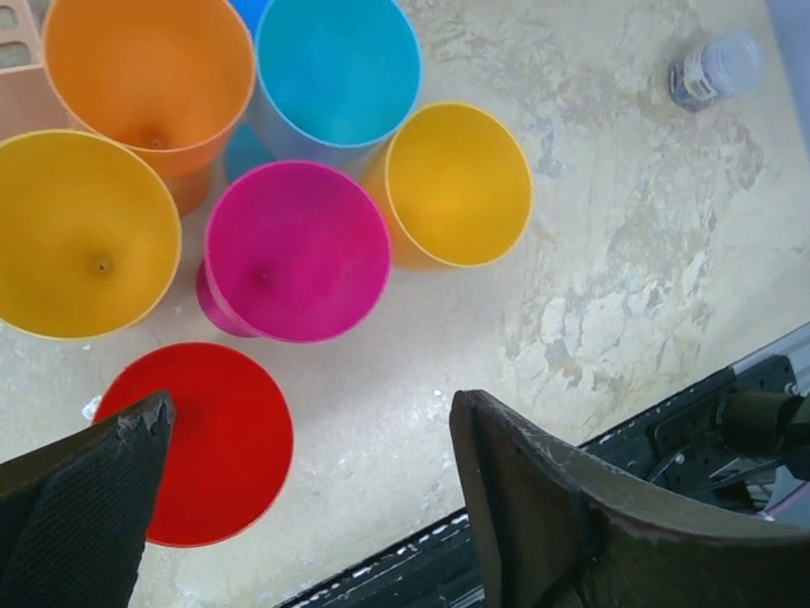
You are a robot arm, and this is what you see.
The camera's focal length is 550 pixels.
Find a teal cup. Give the pixel, then the depth in inches. Answer: x=337, y=70, 12.3 inches
